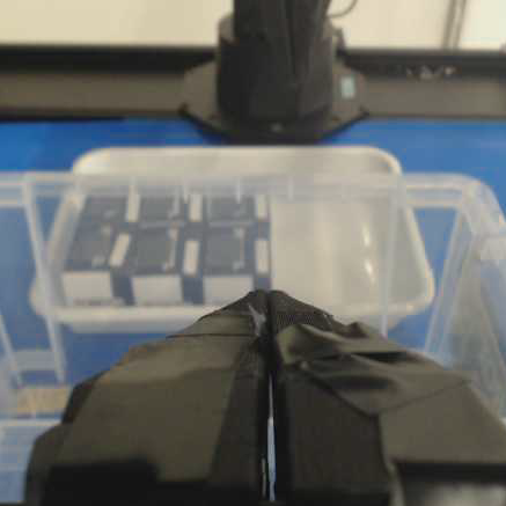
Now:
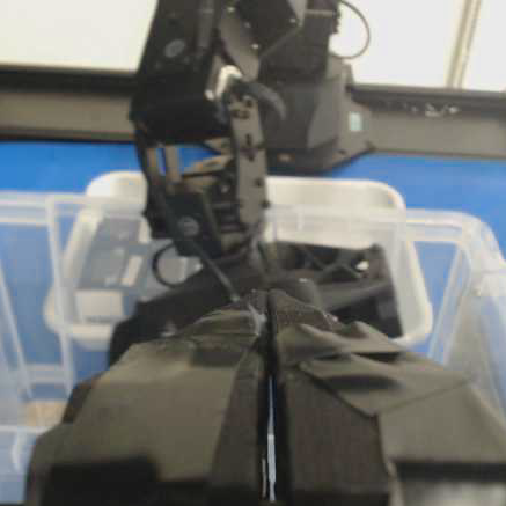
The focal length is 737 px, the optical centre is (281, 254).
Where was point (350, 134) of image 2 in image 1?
[342, 100]
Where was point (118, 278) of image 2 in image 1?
[106, 258]
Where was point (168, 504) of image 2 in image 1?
on the gripper
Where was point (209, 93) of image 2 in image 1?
moved
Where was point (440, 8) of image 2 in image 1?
out of view
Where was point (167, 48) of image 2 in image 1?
moved
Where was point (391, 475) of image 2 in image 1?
on the gripper
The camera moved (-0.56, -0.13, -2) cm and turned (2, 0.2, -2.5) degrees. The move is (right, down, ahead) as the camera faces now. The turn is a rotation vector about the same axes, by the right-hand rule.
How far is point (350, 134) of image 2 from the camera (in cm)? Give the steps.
In image 1: (342, 100)
Lens distortion: small
Corrected for the turn = (342, 100) rotated by (-2, -0.2, 2.5) degrees = (345, 129)
Shift in x = 345 - 350 = -5 px, too small to triangulate
Estimated depth ≈ 81.3 cm
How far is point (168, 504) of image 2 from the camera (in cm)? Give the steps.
In image 1: it moves with the camera, so can't triangulate
Estimated depth ≈ 5.4 cm
